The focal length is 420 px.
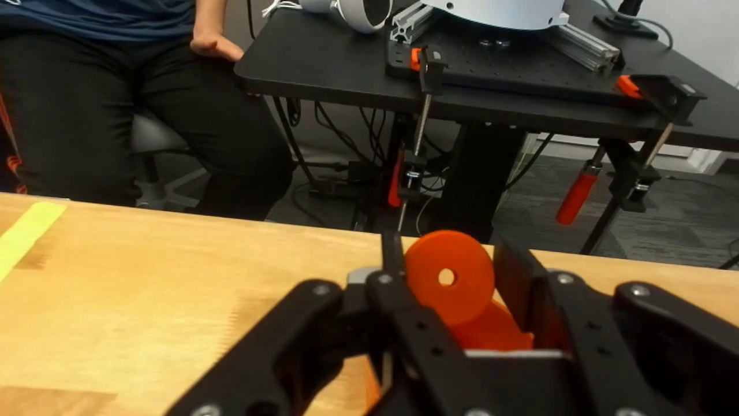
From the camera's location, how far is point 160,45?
0.78 m

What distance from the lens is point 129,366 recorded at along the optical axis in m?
0.24

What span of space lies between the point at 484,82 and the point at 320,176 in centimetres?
123.9

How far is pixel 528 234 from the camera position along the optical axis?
5.038ft

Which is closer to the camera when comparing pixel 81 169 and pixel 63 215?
pixel 63 215

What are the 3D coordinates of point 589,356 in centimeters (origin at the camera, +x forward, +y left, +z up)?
(8.6, -4.4, -3.0)

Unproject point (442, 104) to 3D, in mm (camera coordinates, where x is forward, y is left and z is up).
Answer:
(396, -66, 99)

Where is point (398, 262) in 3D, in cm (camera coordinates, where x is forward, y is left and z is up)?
(14.0, -0.9, -1.7)

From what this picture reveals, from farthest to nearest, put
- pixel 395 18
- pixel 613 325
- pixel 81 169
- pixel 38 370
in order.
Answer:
1. pixel 81 169
2. pixel 395 18
3. pixel 38 370
4. pixel 613 325

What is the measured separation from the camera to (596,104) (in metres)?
0.44

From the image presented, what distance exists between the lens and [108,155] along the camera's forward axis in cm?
67.7

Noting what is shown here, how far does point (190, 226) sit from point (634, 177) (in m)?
0.41

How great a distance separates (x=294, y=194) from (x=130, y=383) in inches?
51.86

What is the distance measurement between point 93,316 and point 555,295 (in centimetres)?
26.3

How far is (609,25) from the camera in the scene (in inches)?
27.55

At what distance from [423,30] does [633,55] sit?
32.5 cm

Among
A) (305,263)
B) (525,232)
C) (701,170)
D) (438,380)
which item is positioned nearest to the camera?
(438,380)

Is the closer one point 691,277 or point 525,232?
point 691,277

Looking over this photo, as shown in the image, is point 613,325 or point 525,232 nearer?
point 613,325

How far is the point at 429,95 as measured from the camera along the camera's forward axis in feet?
1.23

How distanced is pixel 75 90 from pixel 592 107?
73.8cm

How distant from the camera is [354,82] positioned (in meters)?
0.41

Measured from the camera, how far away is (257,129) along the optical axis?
884mm
